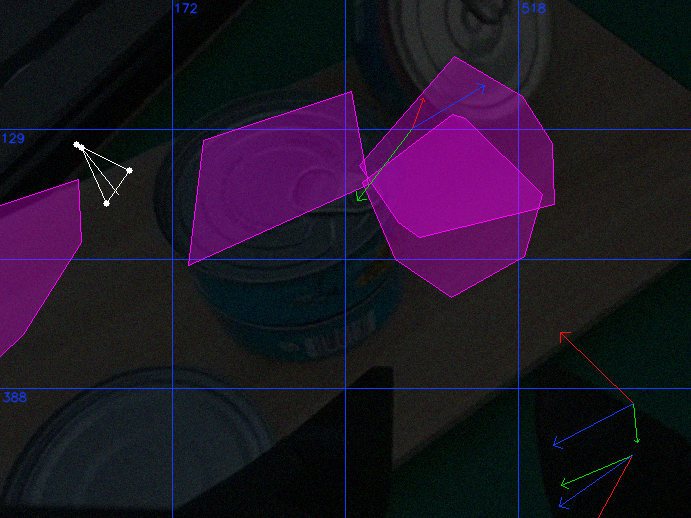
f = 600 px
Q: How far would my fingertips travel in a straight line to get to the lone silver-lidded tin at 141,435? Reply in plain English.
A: Distance from the fingertips to the lone silver-lidded tin at 141,435: 13.1 cm.
